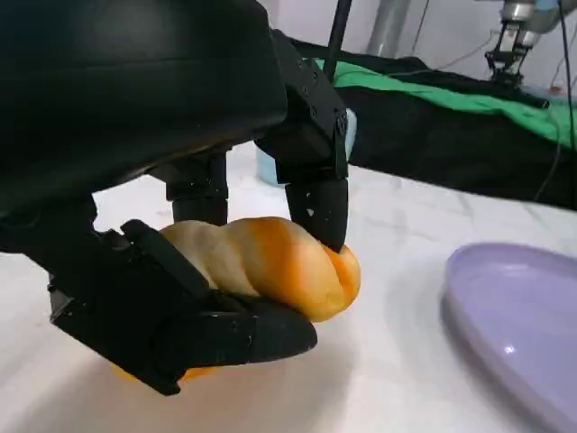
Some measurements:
how much further is the plate at 514,316 than the point at 394,399 from the cam
7 centimetres
Estimate how far from the lens the point at 514,152 is.
65 centimetres
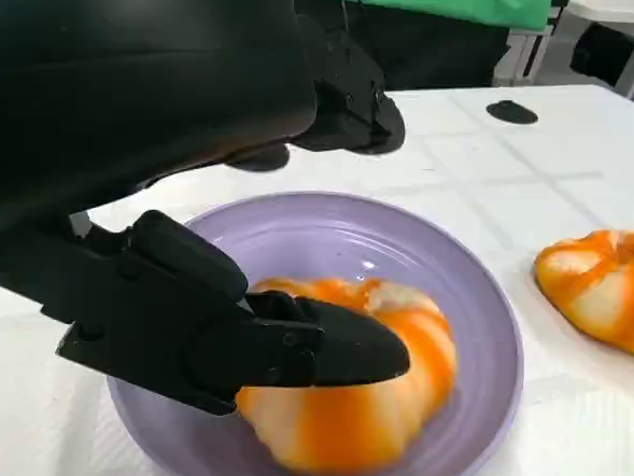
how much further is the lavender plate at 328,233 than the orange-and-white striped bread at 350,411 from the cam
14 centimetres
Estimate how far from the lens the point at 374,192 is.
35 centimetres
